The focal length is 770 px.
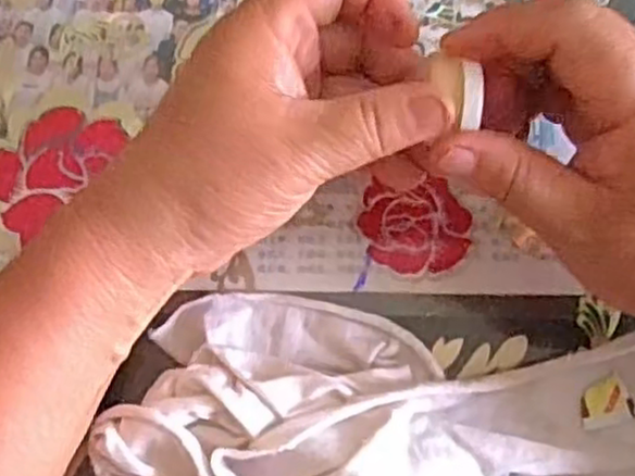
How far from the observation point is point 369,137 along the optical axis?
0.23 m

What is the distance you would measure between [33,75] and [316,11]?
0.447ft

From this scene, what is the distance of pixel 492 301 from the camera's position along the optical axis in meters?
0.30

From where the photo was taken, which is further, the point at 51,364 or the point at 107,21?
the point at 107,21

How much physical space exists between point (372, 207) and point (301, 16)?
0.09 metres

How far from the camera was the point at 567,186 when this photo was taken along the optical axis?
0.23m

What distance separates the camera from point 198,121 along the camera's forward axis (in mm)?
224

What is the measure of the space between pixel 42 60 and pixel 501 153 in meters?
0.19

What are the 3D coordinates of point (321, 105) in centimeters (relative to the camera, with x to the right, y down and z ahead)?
(0.1, -4.0, 23.1)

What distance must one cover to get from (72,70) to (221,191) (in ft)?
0.42

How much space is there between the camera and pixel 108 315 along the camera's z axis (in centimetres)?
23.5

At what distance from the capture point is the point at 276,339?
29.4 cm

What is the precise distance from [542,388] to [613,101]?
116 millimetres

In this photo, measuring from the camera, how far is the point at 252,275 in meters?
0.30

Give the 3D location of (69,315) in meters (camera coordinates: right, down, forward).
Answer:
(-0.073, 0.022, 0.228)

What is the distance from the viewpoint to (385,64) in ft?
0.86

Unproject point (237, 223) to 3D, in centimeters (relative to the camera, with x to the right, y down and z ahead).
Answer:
(-2.4, -0.5, 23.3)

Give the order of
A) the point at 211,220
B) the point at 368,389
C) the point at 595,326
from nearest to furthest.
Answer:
the point at 211,220 → the point at 368,389 → the point at 595,326

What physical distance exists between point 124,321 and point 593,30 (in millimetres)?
162

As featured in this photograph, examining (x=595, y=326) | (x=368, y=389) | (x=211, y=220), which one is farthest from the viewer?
(x=595, y=326)

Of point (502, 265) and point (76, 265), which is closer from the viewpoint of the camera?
point (76, 265)

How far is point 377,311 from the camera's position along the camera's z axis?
0.980 ft

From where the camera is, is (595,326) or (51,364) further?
(595,326)
